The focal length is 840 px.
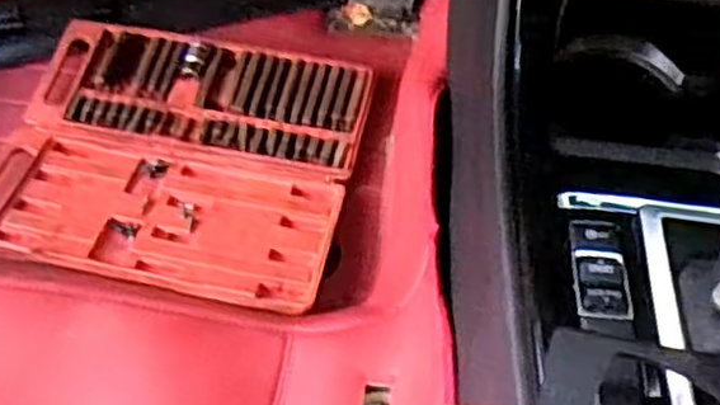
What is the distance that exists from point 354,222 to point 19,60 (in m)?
0.393

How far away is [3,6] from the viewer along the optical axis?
32.78 inches

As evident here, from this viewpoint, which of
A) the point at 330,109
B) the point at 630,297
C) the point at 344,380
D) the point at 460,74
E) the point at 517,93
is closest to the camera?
the point at 630,297

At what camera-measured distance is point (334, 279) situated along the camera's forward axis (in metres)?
0.701

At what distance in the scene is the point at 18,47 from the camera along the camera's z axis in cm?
83.9

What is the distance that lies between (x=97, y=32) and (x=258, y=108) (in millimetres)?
198

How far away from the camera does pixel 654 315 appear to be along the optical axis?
41.7cm

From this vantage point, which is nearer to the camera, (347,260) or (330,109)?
(347,260)

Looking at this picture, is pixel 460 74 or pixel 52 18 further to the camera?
pixel 52 18

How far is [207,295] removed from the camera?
66.3 cm

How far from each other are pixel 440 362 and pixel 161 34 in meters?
0.462

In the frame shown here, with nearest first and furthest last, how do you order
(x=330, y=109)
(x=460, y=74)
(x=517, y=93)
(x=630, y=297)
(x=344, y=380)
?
(x=630, y=297), (x=517, y=93), (x=344, y=380), (x=460, y=74), (x=330, y=109)

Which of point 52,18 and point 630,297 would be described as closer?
point 630,297

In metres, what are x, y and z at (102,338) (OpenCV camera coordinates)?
(-0.196, 0.103, 0.633)

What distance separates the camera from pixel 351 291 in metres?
0.694

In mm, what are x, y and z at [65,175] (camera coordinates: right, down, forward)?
(-266, -24, 743)

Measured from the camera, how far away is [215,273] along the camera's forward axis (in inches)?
26.78

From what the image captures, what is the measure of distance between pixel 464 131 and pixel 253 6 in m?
0.326

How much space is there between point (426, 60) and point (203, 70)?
22.7 centimetres

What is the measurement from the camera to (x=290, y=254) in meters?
0.700

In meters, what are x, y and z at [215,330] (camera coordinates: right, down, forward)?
(-0.111, 0.098, 0.643)

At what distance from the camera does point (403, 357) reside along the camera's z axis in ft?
1.977

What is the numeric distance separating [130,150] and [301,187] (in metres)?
0.164
